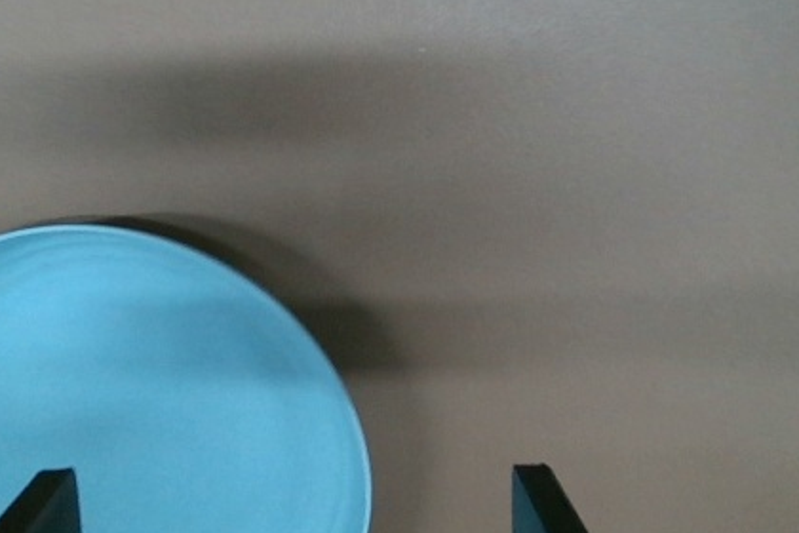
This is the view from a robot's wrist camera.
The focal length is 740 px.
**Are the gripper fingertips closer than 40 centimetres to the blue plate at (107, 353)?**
Yes.

